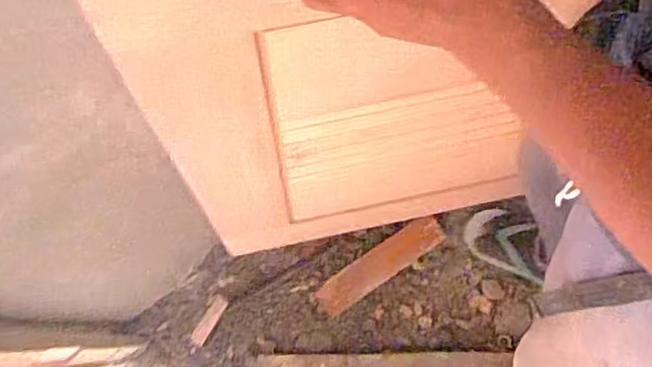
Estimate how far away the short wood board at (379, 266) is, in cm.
119.0
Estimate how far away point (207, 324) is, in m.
1.196
